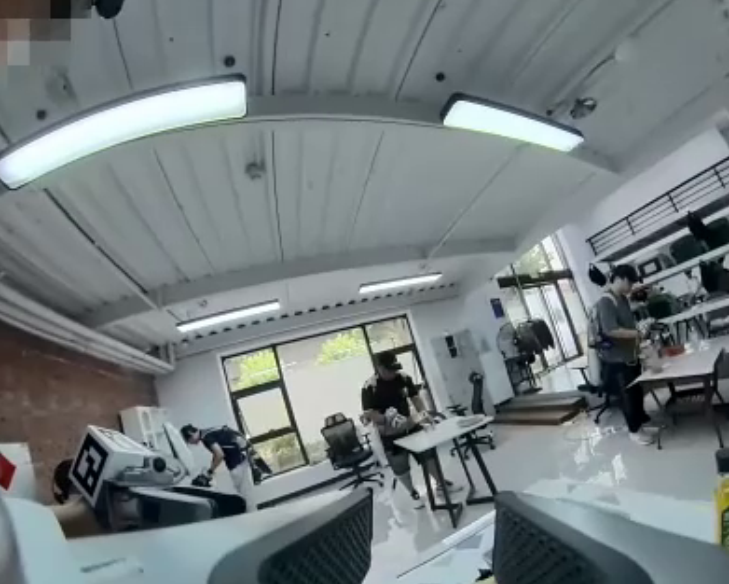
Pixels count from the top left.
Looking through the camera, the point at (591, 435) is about 2.07 m away.
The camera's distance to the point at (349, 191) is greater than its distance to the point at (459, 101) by 1.14 m.
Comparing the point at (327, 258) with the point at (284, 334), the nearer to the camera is the point at (327, 258).
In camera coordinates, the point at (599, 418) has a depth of 2.35 m.
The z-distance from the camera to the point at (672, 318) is 1.62 m.
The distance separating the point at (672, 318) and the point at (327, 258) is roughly 3.63 m.
